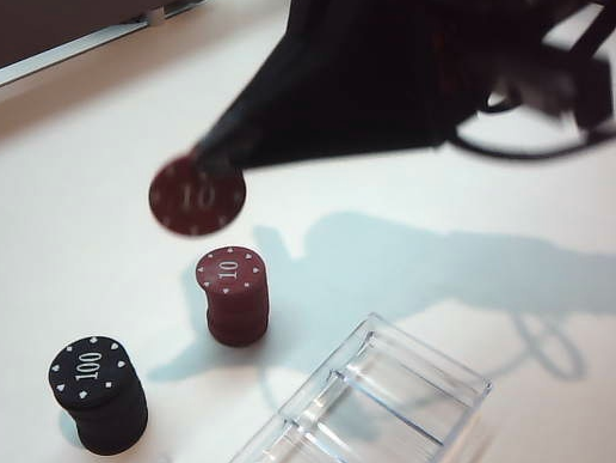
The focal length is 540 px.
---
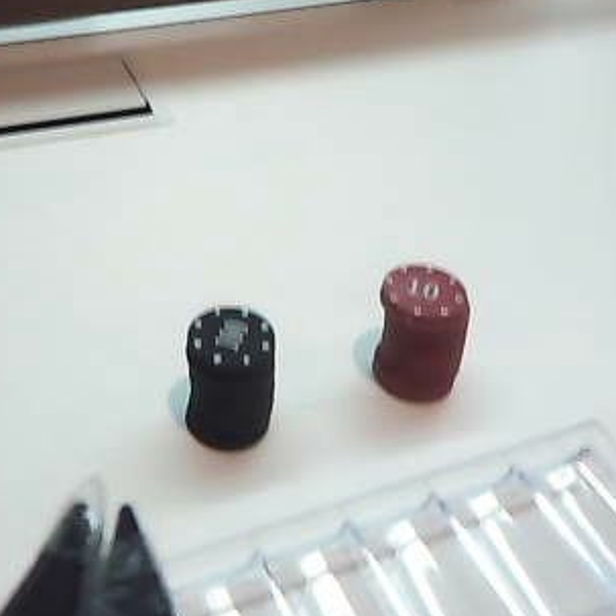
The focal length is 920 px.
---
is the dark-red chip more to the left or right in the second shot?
right
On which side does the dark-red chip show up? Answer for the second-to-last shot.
left
